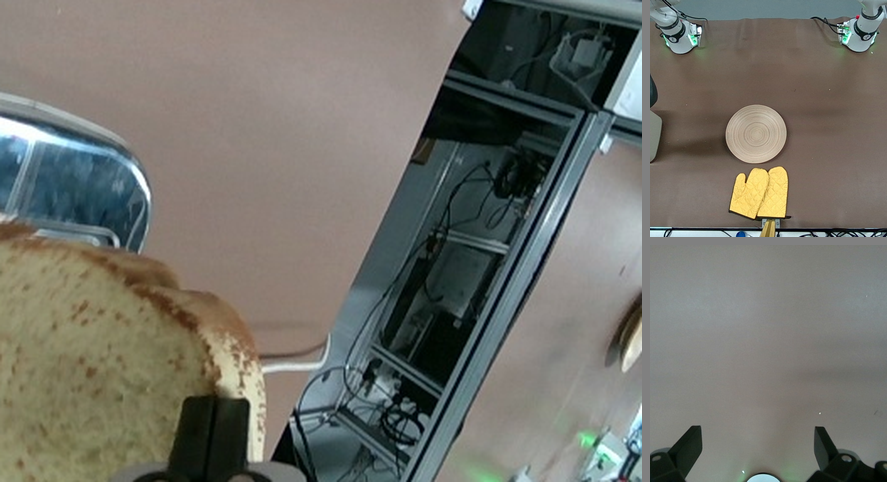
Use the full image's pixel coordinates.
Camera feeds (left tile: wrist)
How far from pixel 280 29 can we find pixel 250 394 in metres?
0.46

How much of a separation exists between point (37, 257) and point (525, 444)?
182.3 cm

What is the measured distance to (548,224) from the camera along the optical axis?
1305 millimetres

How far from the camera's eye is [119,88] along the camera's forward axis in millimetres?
461

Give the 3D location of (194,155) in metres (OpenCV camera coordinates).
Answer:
(-0.108, -0.073, 0.546)

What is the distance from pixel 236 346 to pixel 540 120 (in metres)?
1.39

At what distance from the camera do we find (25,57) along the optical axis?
39.9 centimetres

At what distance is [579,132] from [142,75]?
1.04m

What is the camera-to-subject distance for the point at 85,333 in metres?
0.17

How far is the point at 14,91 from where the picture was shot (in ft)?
1.32

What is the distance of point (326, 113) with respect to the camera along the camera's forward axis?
2.135 ft

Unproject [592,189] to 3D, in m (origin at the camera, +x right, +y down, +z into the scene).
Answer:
(0.544, -0.106, 1.365)

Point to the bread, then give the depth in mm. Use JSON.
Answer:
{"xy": [53, 377], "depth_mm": 175}

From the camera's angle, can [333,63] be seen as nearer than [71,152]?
No

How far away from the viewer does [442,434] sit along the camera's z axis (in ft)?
4.51

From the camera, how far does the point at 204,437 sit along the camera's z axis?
0.455ft

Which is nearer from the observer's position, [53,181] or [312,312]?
[53,181]

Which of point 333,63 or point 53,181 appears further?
point 333,63
